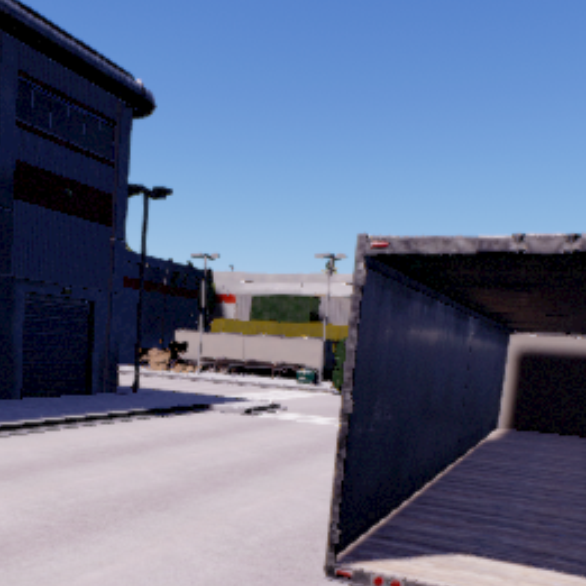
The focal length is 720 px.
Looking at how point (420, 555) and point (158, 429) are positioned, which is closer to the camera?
point (420, 555)

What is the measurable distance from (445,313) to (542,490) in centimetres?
297

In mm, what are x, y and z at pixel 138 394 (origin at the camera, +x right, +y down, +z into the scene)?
(-7786, 5130, 35114)

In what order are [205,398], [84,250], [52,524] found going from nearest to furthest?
1. [52,524]
2. [84,250]
3. [205,398]

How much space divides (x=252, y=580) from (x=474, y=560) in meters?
3.65

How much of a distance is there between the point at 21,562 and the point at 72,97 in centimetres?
2654

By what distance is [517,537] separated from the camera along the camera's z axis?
298 inches

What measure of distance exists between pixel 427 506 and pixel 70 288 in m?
25.8

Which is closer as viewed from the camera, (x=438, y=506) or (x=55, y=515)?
(x=438, y=506)

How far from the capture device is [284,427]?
2774cm

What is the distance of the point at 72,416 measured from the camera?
76.5ft

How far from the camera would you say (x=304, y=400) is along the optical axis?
141ft

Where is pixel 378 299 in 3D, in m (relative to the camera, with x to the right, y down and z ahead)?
(0.73, 0.13, 6.85)

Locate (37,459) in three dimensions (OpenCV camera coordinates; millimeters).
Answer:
(-6222, 4024, 16397)

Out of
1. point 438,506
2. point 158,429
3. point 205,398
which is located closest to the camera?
point 438,506

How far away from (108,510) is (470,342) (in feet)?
22.8

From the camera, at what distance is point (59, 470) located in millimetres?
15278

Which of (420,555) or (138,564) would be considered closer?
(420,555)

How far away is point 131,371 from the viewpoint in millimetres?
57459

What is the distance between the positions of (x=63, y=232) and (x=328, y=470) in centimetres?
1814

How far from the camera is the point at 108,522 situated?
11.3 metres

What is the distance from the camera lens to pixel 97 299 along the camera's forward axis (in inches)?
1322

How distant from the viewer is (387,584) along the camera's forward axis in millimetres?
5765
